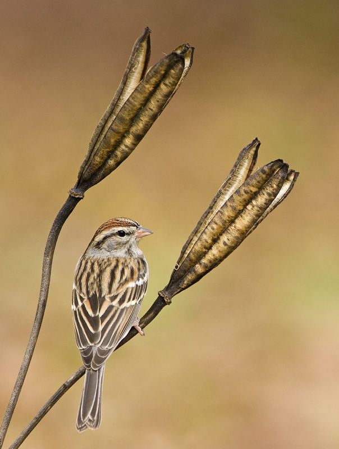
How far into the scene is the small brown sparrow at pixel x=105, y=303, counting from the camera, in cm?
roughly 43.0 cm
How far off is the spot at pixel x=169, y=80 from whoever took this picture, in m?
roughly 0.240 m
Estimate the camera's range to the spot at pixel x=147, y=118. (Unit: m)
roughly 0.248 m
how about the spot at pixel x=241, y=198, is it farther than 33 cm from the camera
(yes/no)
no
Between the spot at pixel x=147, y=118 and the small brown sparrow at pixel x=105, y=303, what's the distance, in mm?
roughly 201 mm
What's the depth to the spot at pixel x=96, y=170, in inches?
roughly 10.2 in
